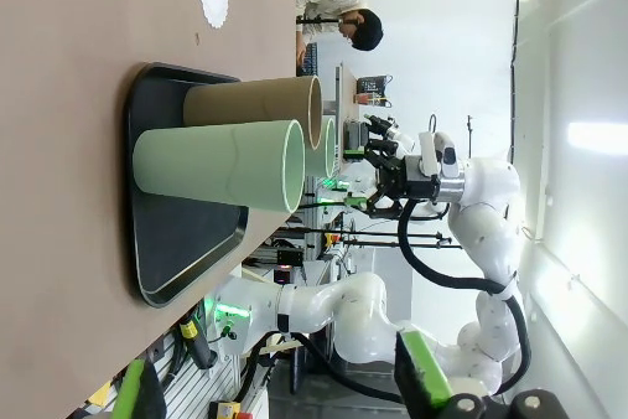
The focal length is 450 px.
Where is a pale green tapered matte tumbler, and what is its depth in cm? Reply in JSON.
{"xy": [240, 163], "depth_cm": 37.1}
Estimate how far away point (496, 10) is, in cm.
300.9
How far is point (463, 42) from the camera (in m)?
3.092
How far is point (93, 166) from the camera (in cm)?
36.3
